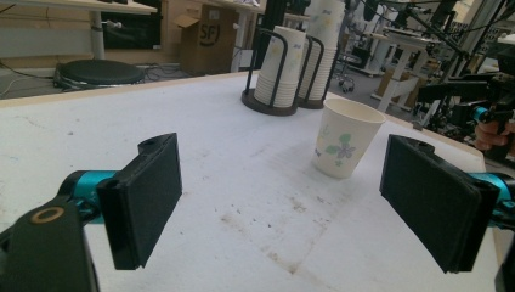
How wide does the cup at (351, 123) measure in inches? 2
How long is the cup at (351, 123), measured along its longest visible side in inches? 4
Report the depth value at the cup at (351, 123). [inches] 11
